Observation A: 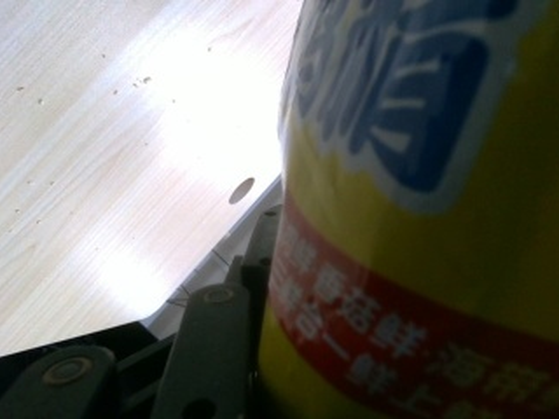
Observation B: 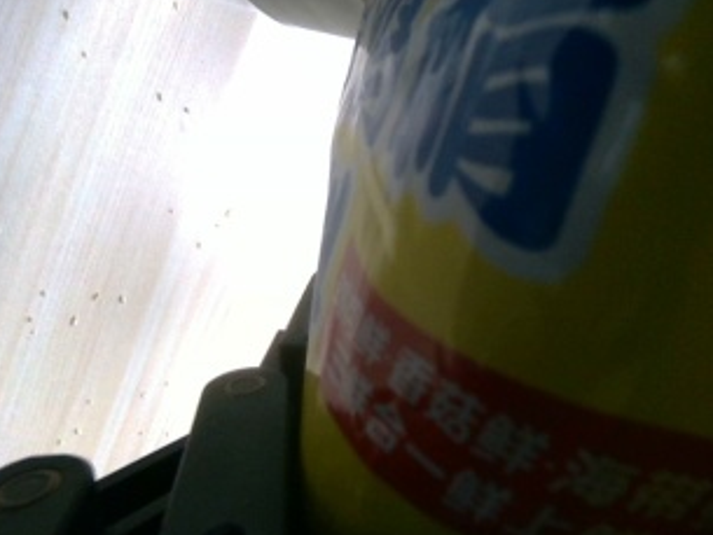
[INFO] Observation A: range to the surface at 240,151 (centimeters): 49.2
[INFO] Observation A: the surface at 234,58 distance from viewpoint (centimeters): 33.2
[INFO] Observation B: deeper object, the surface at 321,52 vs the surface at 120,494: surface at 321,52
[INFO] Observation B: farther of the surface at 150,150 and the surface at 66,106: surface at 150,150
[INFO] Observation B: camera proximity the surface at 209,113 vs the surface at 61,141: surface at 61,141
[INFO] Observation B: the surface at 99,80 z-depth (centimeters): 17.9
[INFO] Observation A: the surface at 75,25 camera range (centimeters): 20.7
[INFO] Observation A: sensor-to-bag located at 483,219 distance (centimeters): 5.0
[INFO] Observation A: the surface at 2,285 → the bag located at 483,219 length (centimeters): 39.6
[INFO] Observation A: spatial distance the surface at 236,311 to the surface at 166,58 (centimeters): 24.2
